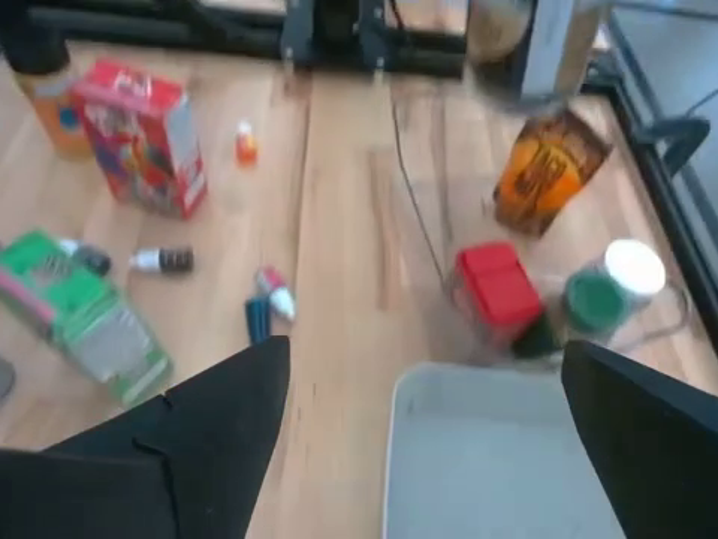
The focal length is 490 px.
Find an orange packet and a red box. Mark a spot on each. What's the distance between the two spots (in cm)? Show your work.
Orange packet: pixel (560, 150), depth ≈ 42.4 cm
Red box: pixel (133, 110), depth ≈ 34.8 cm
Offset across the image ≈ 33.4 cm
Depth offset = 42.4 - 34.8 = 7.6 cm
Total distance = sqrt(offset across the image^2 + depth offset^2) = sqrt(33.4^2 + 7.6^2) = 34.3 cm
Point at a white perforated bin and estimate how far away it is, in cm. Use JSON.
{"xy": [492, 478], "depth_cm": 35.7}
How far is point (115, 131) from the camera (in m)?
0.368
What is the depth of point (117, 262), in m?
0.408
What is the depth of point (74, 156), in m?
0.455
